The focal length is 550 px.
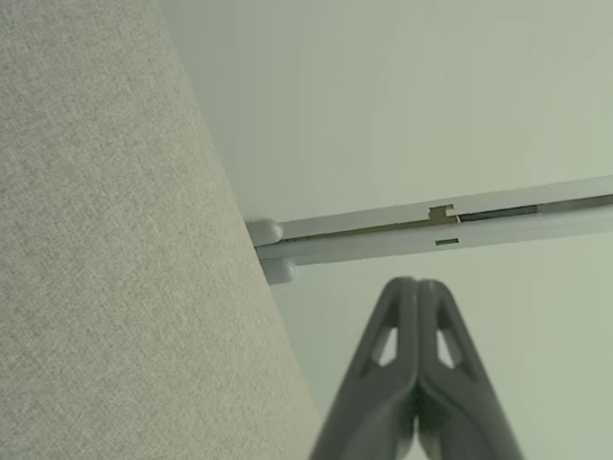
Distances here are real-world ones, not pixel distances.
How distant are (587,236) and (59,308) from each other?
0.704m

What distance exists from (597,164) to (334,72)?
36.8cm

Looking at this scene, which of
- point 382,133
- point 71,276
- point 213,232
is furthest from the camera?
point 382,133

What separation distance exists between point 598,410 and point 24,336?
3.005 ft

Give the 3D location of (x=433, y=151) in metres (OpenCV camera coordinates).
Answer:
(0.172, -0.107, 0.738)

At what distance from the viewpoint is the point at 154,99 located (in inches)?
13.08

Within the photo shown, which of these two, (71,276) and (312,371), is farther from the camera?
(312,371)

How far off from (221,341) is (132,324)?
0.299 ft

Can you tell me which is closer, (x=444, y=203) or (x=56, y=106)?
(x=56, y=106)

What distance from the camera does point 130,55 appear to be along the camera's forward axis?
1.029 ft

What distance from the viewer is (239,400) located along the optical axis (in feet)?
1.210

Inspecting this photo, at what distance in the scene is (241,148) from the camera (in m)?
0.804

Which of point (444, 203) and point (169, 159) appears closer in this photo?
point (169, 159)

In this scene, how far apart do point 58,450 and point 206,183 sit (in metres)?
0.192

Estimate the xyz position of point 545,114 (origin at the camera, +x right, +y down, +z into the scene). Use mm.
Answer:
(307, -150, 679)

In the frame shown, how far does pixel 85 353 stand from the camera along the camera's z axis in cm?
24.7

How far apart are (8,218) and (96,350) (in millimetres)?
67

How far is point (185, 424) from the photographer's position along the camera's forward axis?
1.008 feet

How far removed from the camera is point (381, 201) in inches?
31.09

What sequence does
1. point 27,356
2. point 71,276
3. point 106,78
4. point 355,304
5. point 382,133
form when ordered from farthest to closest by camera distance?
1. point 355,304
2. point 382,133
3. point 106,78
4. point 71,276
5. point 27,356

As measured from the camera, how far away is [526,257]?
2.529 ft

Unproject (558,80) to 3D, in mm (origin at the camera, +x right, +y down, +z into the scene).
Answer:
(312, -187, 656)

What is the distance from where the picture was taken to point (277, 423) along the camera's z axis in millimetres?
423
